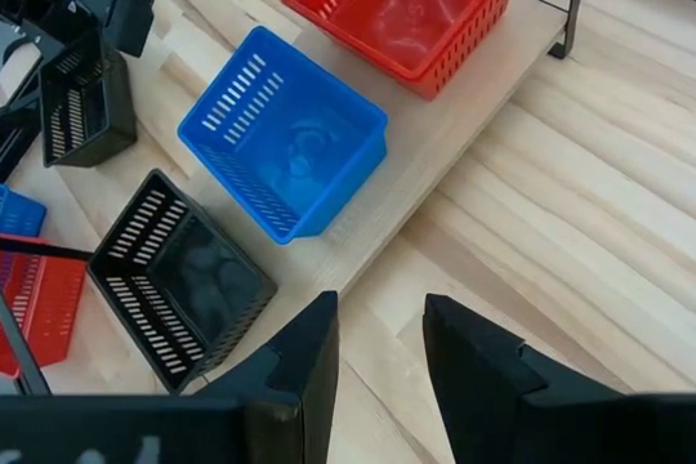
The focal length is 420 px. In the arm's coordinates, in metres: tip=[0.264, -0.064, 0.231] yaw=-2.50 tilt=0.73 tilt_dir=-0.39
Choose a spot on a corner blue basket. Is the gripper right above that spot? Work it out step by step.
Corner blue basket: pixel (281, 129)
Spot straight below the gripper: (490, 332)
Gap right in the image ≈ -0.159 m
Gap up in the image ≈ 0.178 m
Image right, in the arm's axes = (cos(yaw), sin(yaw)) = (cos(-2.50), sin(-2.50)) = (-0.801, -0.598)
Image up, in the arm's axes = (-sin(yaw), cos(yaw)) = (0.598, -0.801)
Move = gap right * image right + gap up * image up = -0.159 * (-0.801, -0.598) + 0.178 * (0.598, -0.801) = (0.234, -0.047) m
Goal = tip + move = (0.264, -0.064) + (0.234, -0.047) = (0.498, -0.111) m
Distance to move = sqrt(0.234^2 + (-0.047)^2) = 0.239 m
Lined up (within 0.02 m)? 0.239 >= 0.02, so no
